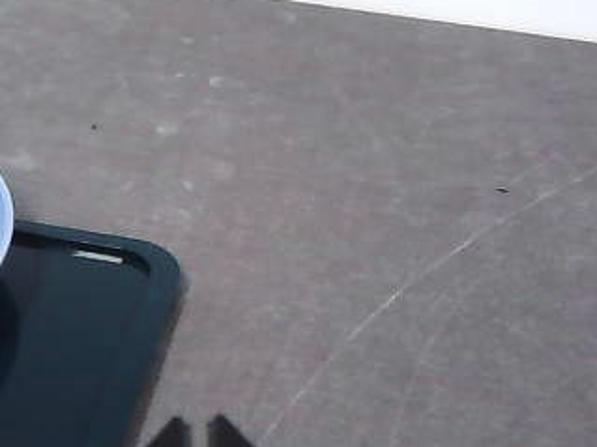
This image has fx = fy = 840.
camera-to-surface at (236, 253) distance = 38 cm.
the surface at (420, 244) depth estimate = 41 cm.
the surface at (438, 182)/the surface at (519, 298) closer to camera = The surface at (519, 298).
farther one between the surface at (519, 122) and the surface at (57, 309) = The surface at (519, 122).
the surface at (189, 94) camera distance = 52 cm.
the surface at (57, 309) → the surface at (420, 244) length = 18 cm.
